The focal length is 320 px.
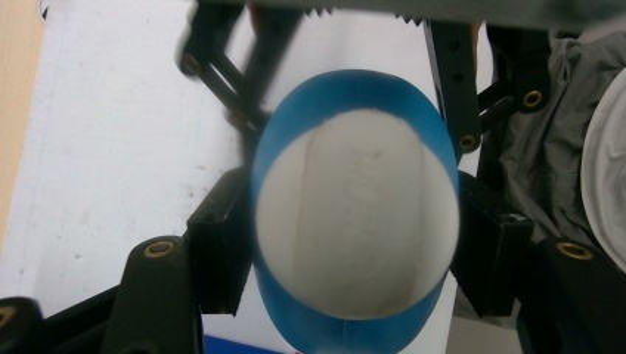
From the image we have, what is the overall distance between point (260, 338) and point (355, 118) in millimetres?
333

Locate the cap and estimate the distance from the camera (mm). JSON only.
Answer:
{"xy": [358, 221], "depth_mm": 66}

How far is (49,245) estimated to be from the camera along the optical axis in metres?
0.360

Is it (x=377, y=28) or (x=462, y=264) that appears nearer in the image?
(x=462, y=264)

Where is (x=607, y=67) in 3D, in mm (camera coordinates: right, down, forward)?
(387, -145, 419)

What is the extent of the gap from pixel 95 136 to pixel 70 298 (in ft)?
0.604

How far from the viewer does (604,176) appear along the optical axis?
392 mm

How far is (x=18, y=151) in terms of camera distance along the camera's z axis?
14.48 inches

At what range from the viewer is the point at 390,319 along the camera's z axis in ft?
0.263

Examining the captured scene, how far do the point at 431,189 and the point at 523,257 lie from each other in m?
0.027

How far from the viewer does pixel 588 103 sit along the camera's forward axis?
42.1cm

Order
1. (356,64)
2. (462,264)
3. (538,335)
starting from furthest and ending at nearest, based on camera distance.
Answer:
1. (356,64)
2. (462,264)
3. (538,335)

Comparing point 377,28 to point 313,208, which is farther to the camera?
point 377,28

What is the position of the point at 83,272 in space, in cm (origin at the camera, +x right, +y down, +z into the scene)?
(-25.7, 10.6, 35.5)

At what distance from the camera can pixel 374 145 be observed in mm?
66

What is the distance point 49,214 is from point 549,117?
644mm

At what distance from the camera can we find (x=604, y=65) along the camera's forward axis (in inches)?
16.53

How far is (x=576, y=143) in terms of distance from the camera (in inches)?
16.32
